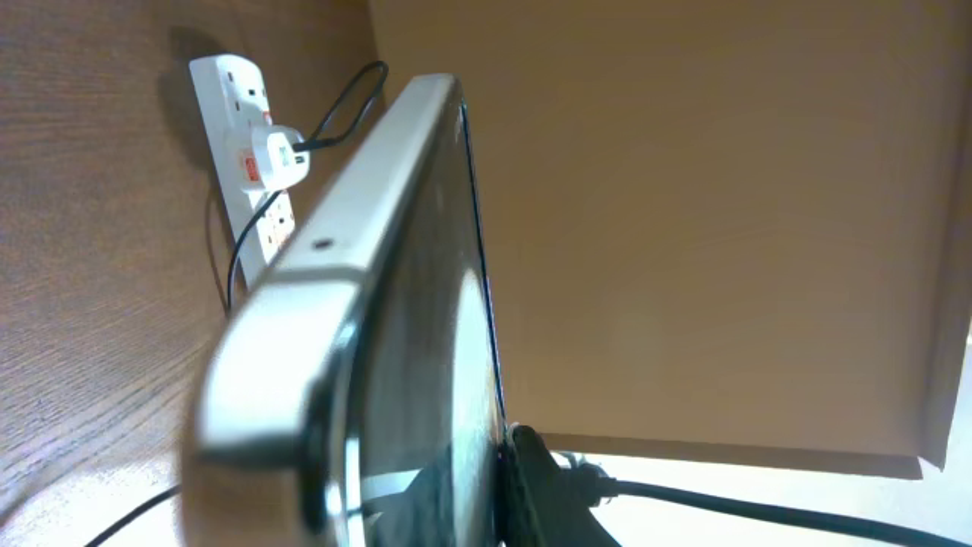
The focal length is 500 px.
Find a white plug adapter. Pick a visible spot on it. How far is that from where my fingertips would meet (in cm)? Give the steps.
Where the fingertips would meet: at (482, 448), depth ≈ 9.5 cm
White plug adapter: at (261, 167), depth ≈ 37.6 cm
Ahead = object depth − fingertip depth = 37.6 − 9.5 = 28.1 cm
Right of the fingertips ≈ -17.1 cm
Down from the fingertips ≈ -11.5 cm
Distance = √(ahead² + right² + down²) = √(28.1² + (-17.1)² + (-11.5)²) = 34.8 cm
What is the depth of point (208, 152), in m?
0.39
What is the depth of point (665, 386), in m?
0.79
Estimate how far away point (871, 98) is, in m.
0.61
